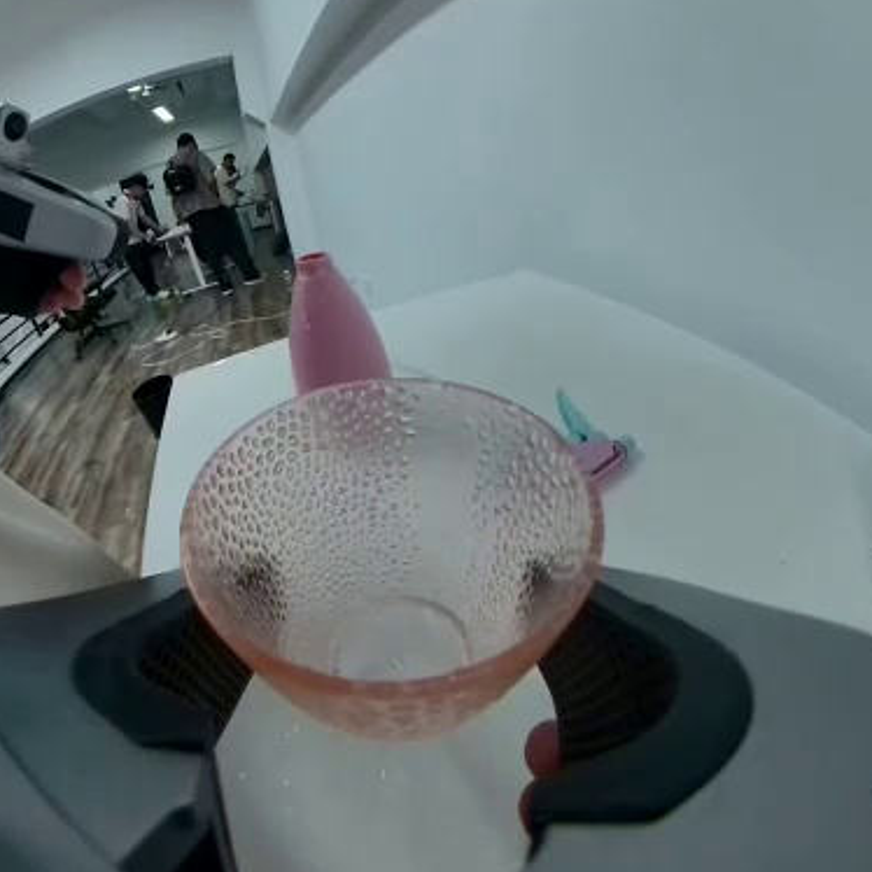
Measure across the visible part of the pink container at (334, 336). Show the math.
Physical size ≈ 5.7 cm
Opposite edges: (291, 326), (366, 312)
Apparent size = √((366 − 291)² + (326 − 312)²) = 76 px
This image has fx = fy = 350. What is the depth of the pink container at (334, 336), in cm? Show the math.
Distance from the camera = focal length × physical size / apparent size = 350 × 5.7 / 76 = 26.2 cm
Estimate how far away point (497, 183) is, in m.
0.644
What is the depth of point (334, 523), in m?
0.101
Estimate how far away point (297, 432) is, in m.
0.094
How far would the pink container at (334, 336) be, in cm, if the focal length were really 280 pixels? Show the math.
Distance from the camera = focal length × physical size / apparent size = 280 × 5.7 / 76 = 21.0 cm
